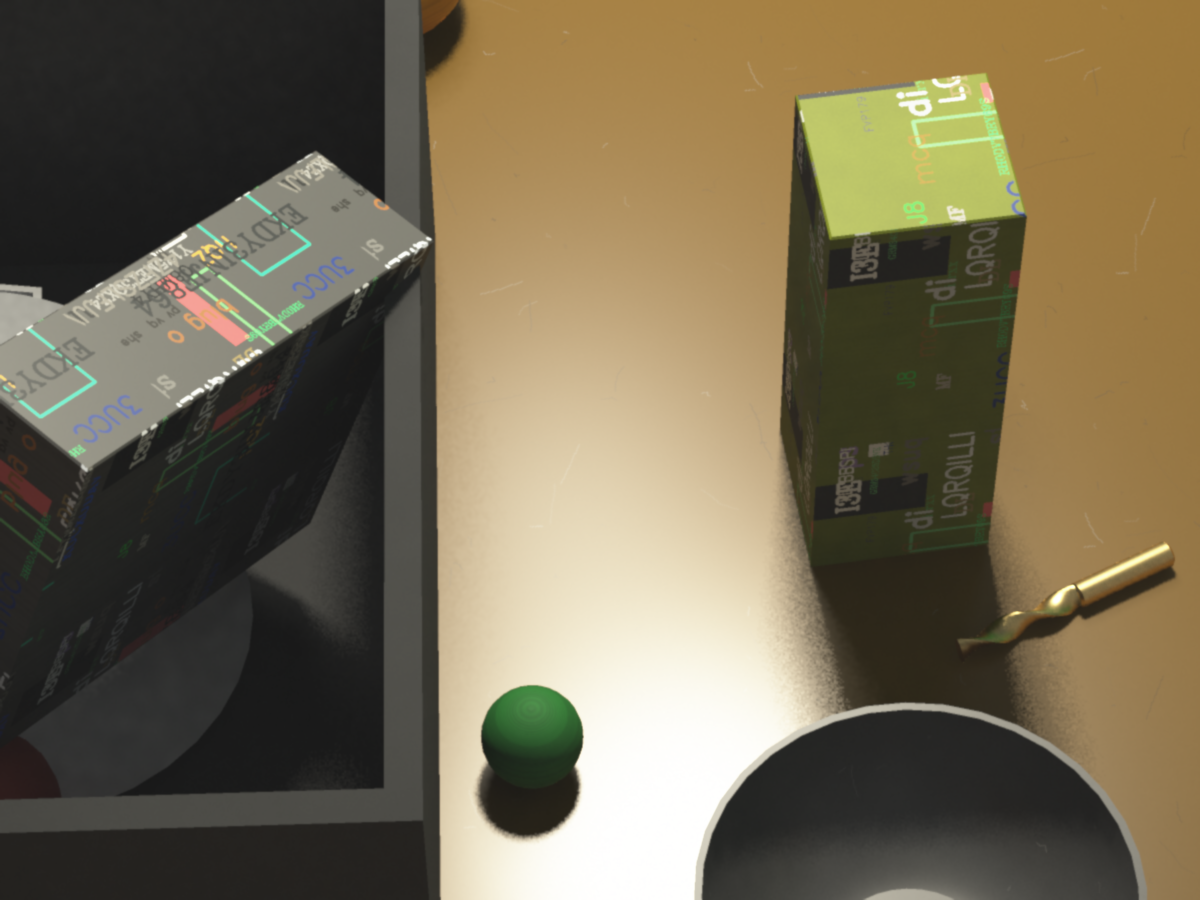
The camera is separated from the ball located at <532, 736> by 5.1 feet.
The image puts the box located at <898, 316> at a depth of 5.0 feet.
The scene depth at the surface at <1062, 878> is 5.0 feet.
Looking through the camera, the surface at <945, 433> is about 5.2 feet away.
